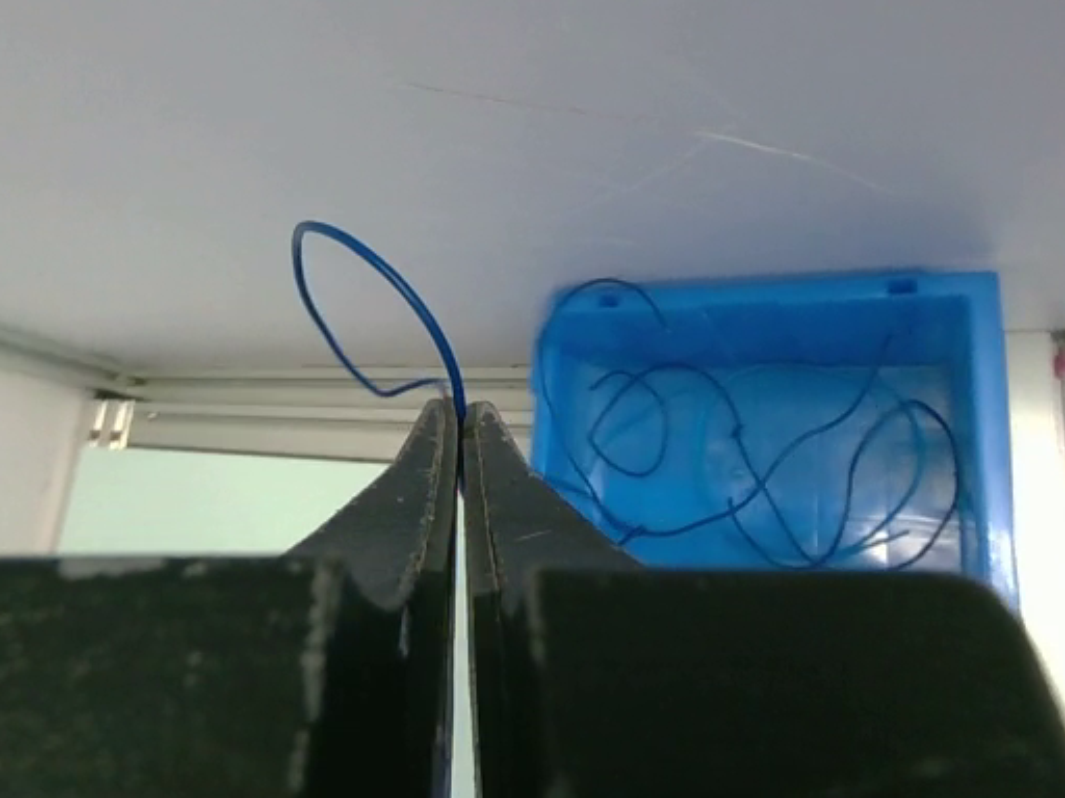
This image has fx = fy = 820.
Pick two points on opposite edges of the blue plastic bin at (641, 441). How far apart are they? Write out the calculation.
Real size ≈ 23.3 cm
Edges: (533, 449), (1007, 438)
Size in pixels = √((1007 − 533)² + (449 − 438)²) = 474 px
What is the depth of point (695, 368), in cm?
48.4
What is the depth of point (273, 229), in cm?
39.5
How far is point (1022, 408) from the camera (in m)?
0.409
